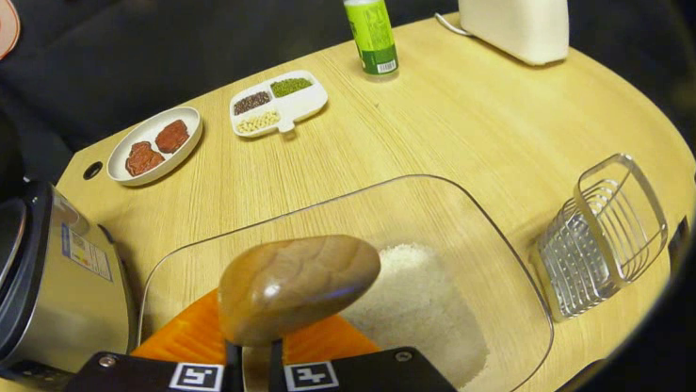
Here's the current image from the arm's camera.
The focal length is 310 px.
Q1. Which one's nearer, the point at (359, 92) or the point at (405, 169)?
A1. point at (405, 169)

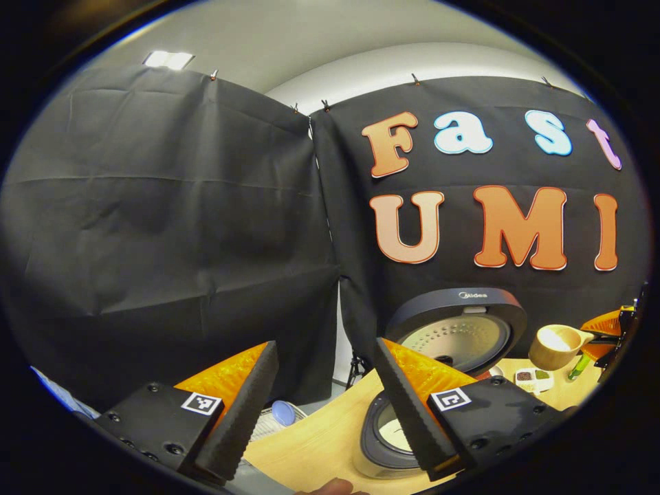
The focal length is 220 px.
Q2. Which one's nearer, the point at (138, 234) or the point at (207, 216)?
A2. point at (138, 234)

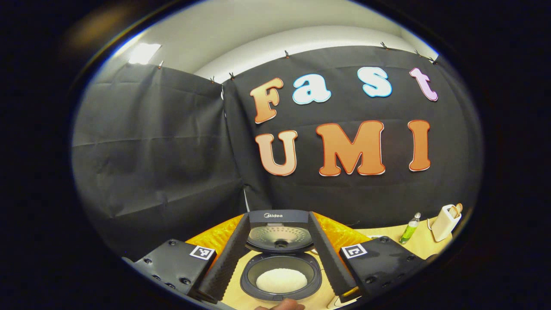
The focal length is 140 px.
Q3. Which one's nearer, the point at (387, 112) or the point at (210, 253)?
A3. point at (210, 253)

